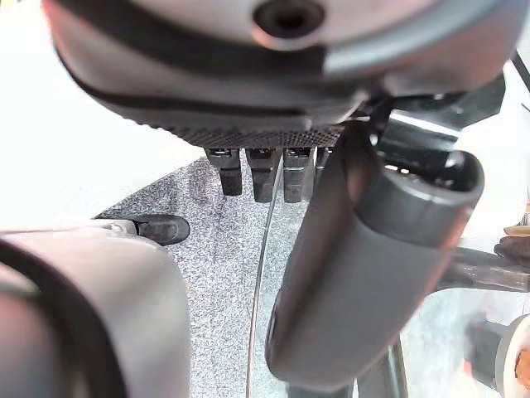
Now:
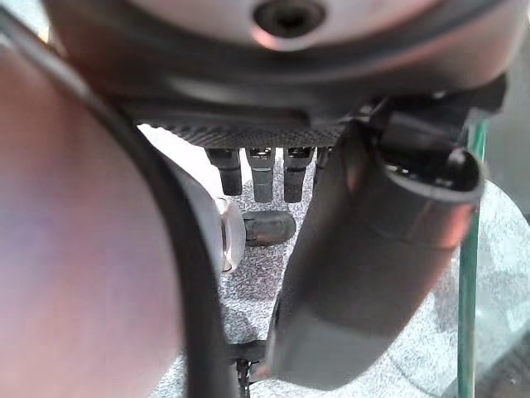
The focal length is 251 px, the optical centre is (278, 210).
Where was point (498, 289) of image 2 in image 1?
hidden
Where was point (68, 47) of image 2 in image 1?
on the gripper
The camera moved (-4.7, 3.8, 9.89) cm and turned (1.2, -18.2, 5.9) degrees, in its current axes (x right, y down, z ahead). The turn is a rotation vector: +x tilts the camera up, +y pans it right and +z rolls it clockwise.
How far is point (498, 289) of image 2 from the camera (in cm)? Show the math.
Same point in image 1: hidden, so can't triangulate
Depth by eye ≈ 59.3 cm
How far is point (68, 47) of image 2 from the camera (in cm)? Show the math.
Same point in image 1: it moves with the camera, so can't triangulate
Depth by eye ≈ 5.3 cm
